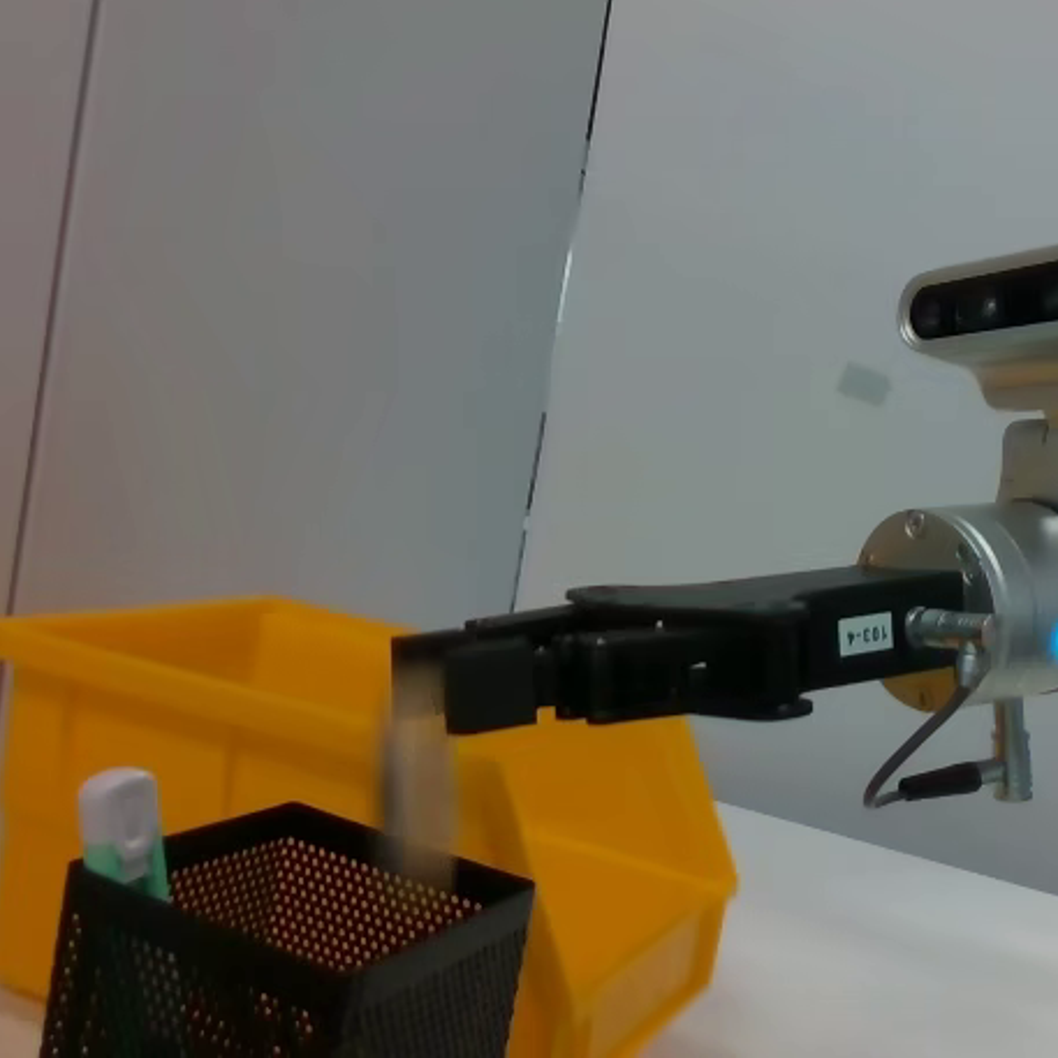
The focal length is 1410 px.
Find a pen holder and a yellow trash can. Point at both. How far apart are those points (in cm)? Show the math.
Pen holder: pixel (202, 964), depth ~ 27.3 cm
Yellow trash can: pixel (248, 700), depth ~ 41.2 cm
Offset in the image plane ~ 4.7 cm
Depth offset = 41.2 - 27.3 = 13.9 cm
Total distance = sqrt(offset in the image plane**2 + depth offset**2) = sqrt(4.7**2 + 13.9**2) = 14.7 cm
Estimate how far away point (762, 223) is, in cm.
88.8
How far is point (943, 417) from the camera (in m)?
0.877
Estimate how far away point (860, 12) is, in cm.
87.6
